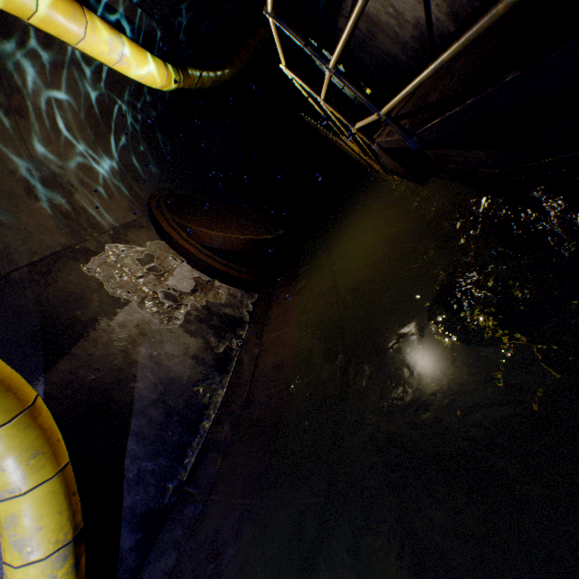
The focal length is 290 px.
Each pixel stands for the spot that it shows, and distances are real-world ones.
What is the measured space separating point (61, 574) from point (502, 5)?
3775mm

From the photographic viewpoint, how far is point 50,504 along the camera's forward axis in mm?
1908

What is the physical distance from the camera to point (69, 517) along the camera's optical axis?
1.99 m

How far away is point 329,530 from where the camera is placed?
1928 millimetres

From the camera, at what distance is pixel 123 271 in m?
3.93

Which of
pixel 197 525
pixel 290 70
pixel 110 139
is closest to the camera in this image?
pixel 197 525

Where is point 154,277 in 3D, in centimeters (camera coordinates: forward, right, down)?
(426, -199, -18)

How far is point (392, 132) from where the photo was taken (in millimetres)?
2668

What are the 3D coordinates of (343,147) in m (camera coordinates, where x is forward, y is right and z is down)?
(6.51, 1.21, -3.18)

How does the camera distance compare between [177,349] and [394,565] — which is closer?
[394,565]

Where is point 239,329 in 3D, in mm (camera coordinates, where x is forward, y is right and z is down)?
(4629, -803, 644)

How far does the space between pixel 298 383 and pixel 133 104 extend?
595 centimetres

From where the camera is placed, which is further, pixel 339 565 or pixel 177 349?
pixel 177 349

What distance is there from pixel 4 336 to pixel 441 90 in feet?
13.6

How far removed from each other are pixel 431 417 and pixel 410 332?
774 mm

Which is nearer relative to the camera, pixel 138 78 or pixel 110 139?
pixel 138 78

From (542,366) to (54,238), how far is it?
4.63 m

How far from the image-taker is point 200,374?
3.51 metres

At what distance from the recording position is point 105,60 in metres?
3.46

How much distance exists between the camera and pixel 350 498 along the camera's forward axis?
1950 mm

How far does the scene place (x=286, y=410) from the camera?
3027 millimetres

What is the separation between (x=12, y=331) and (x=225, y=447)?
91.5 inches

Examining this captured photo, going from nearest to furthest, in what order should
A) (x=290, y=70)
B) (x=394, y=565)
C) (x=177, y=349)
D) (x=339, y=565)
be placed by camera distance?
(x=394, y=565) < (x=339, y=565) < (x=290, y=70) < (x=177, y=349)
